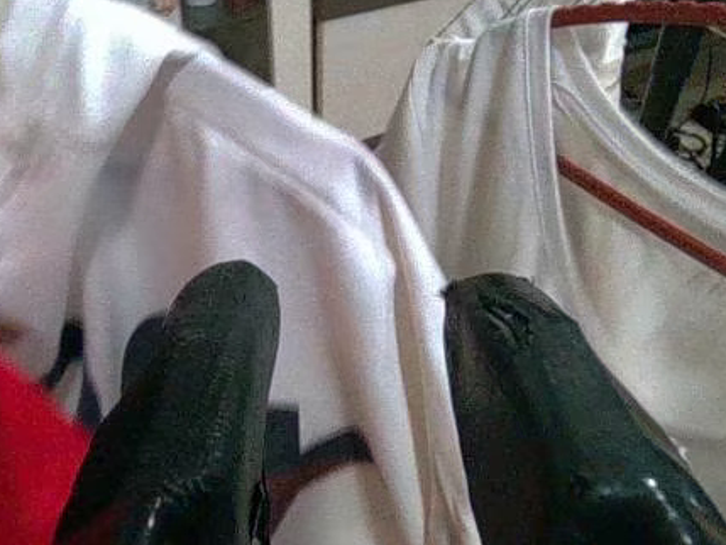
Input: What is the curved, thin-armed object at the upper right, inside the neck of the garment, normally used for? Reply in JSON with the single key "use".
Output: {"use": "hanging up clothes"}
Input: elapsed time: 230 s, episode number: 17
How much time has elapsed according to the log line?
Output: The elapsed time is 230 s.
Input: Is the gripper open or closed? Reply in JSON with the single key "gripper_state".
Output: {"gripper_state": "open"}
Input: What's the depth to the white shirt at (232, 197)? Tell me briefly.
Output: The depth of the white shirt at (232, 197) is 196mm.
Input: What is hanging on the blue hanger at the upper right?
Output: The hanger is red; a white shirt.
